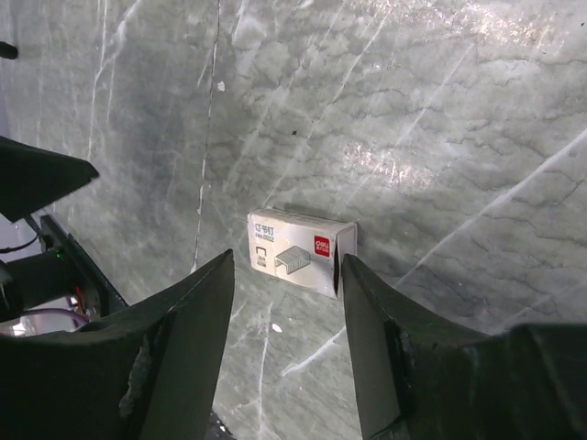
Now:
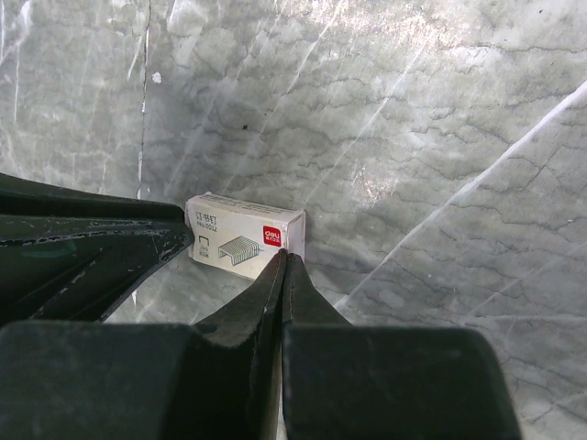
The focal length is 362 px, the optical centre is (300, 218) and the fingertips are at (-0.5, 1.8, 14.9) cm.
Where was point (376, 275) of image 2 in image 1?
[408, 279]
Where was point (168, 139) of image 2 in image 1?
[228, 141]
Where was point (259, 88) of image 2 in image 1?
[307, 97]
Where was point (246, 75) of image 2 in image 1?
[297, 85]
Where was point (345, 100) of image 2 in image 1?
[385, 110]
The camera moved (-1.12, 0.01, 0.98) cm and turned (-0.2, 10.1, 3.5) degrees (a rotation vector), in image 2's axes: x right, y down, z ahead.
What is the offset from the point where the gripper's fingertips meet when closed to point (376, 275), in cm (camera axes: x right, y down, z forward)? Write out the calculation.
In image 1: (408, 279)
Lens distortion: small
Corrected for the turn = (408, 279) rotated by (0.2, -10.1, -3.5) degrees = (345, 271)
Parallax in x = 345 - 376 = -31 px
Pixels from centre = 345 - 300 = 45 px
Depth = (focal length · move right - pixels from centre · move ahead) / parallax = (362 · (-1.12) - 45 · 0.98) / (-31) = (-405.44 - 44.1) / (-31) = -449.54 / (-31) = 14.5 cm
Right of the camera = (x - centre x) · depth / focal length = (376 - 300) · 14.5 / 362 = 3.0 cm
Down from the camera = (y - centre y) · depth / focal length = (275 - 218) · 14.5 / 362 = 2.3 cm
Offset = (right, down, depth) - fingertips = (3.0, 2.3, 14.5) - (-0.5, 1.8, 14.9) = (3.5, 0.5, -0.4) cm
If I closed now, would that point be between the fingertips? maybe
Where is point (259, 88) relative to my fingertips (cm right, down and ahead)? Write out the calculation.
In image 1: (307, 97)
Lens distortion: small
Corrected for the turn = (307, 97) rotated by (0.2, -10.1, -3.5) degrees = (235, 96)
Parallax in x = 235 - 259 = -24 px
Pixels from centre = 235 - 300 = -65 px
Depth = (focal length · move right - pixels from centre · move ahead) / parallax = (362 · (-1.12) - (-65) · 0.98) / (-24) = (-405.44 - (-63.7)) / (-24) = -341.74 / (-24) = 14.2 cm
Right of the camera = (x - centre x) · depth / focal length = (259 - 300) · 14.2 / 362 = -1.6 cm
Down from the camera = (y - centre y) · depth / focal length = (88 - 218) · 14.2 / 362 = -5.1 cm
Offset = (right, down, depth) - fingertips = (-1.6, -5.1, 14.2) - (-0.5, 1.8, 14.9) = (-1.1, -6.9, -0.7) cm
If I closed now, would that point be between the fingertips? no
